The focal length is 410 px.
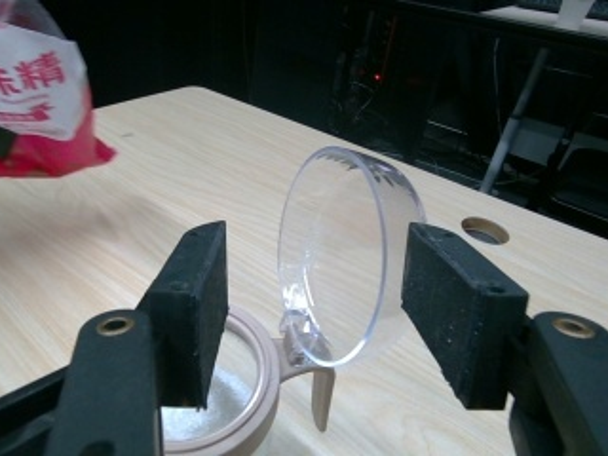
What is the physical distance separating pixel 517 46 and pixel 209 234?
184.7cm

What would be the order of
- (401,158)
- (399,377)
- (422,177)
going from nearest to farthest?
(399,377), (422,177), (401,158)

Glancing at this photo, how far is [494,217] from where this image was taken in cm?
47.6

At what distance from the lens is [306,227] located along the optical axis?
0.608 ft

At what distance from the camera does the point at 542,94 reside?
1.450m

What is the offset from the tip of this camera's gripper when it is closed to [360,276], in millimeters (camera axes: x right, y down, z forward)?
(21, 14, 60)

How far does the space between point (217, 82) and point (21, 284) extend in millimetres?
1430

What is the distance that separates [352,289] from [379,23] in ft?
6.520

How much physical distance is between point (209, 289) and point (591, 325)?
2.55 inches

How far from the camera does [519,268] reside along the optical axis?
40.5cm

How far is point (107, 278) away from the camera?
326 millimetres

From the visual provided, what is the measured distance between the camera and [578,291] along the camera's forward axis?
1.272ft

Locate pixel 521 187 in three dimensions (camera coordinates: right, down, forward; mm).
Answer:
(849, -160, 1662)

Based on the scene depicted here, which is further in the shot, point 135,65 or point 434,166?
point 434,166

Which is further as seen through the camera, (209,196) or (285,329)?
(209,196)

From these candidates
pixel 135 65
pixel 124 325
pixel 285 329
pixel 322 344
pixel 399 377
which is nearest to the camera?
pixel 124 325

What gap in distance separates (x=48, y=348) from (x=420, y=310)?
0.888 feet

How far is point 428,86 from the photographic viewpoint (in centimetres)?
165.9

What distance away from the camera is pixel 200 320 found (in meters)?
0.072

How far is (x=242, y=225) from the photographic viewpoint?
16.03 inches

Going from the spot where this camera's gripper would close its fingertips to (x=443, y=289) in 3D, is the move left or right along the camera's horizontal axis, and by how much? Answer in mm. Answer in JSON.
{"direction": "right", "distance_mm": 25}

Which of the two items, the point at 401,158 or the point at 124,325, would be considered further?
the point at 401,158

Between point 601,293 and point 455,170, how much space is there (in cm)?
164.2

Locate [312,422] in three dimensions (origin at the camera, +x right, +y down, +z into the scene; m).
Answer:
(0.005, 0.119, 0.252)

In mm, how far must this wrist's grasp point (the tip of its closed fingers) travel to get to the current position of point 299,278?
74

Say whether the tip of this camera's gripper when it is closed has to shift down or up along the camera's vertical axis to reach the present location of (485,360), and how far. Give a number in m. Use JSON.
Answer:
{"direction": "down", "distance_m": 0.017}

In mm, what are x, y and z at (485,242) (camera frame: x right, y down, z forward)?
(188, 15, 439)
